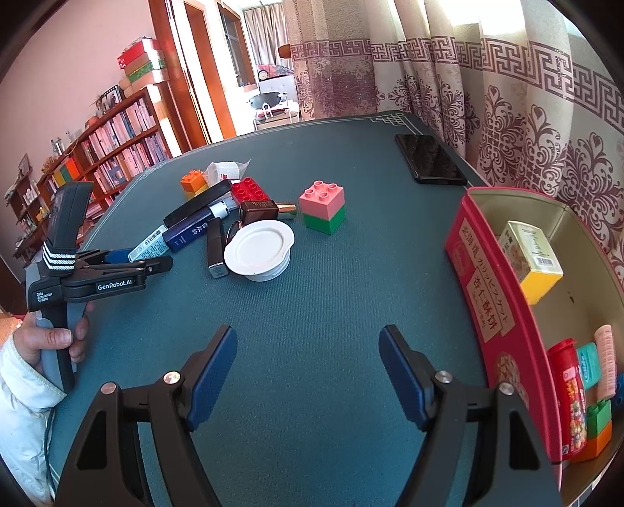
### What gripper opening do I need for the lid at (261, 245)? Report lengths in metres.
0.067 m

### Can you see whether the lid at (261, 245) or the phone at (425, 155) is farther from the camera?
the phone

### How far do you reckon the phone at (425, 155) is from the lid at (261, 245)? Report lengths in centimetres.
28.2 cm

